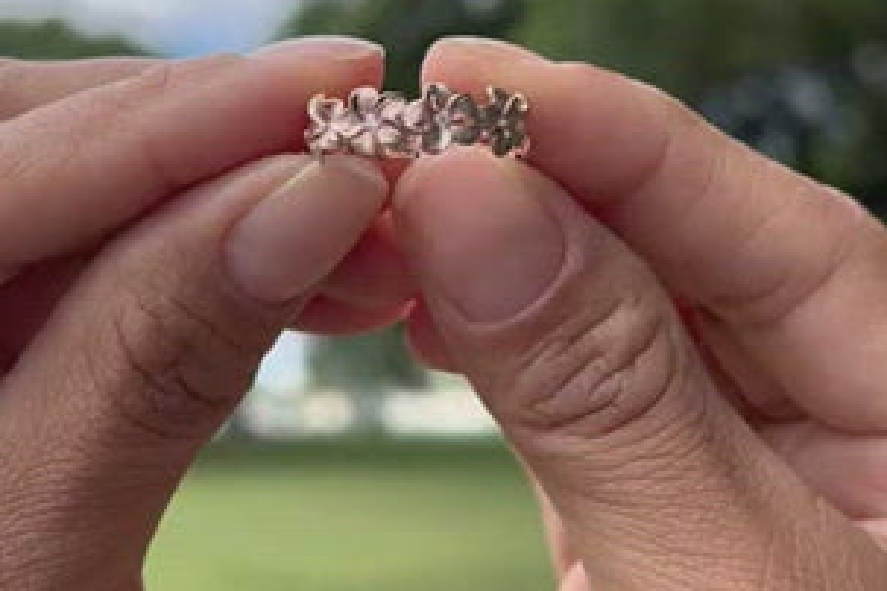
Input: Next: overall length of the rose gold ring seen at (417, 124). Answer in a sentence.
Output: Taking its longest dimension, the rose gold ring seen at (417, 124) measures about 0.8 inches.
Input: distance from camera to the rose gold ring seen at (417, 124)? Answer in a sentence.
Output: The range from the camera to the rose gold ring seen at (417, 124) is 11.9 inches.
